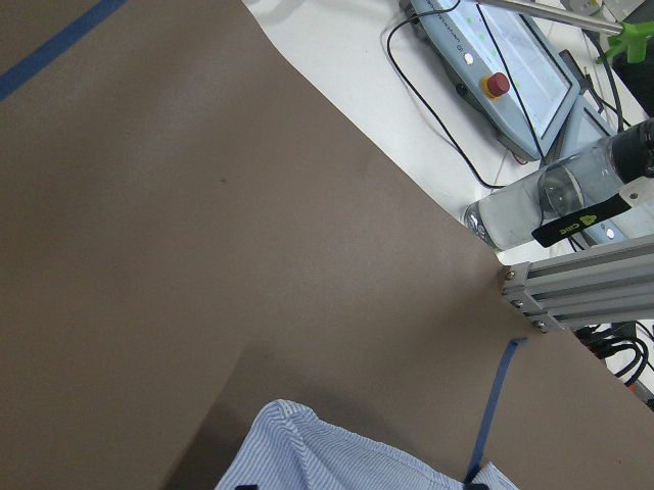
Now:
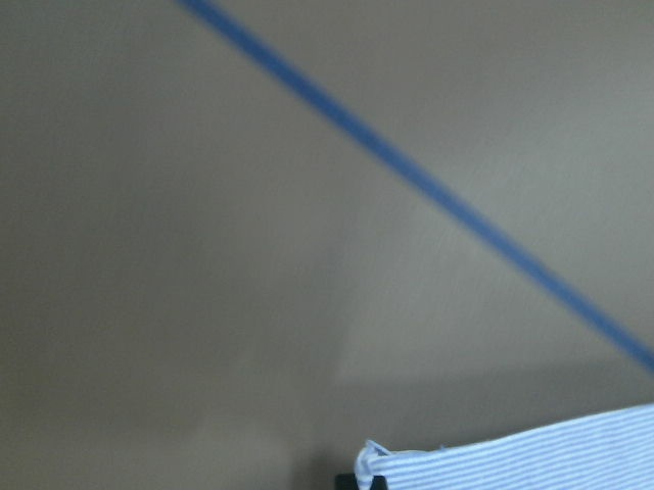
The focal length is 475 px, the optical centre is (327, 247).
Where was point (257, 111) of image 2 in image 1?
out of view
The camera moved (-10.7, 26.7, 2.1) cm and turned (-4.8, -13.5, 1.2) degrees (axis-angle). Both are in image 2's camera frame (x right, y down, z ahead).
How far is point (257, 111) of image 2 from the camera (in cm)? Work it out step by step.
Same point in image 1: out of view, so can't triangulate
Depth ≈ 20.1 cm
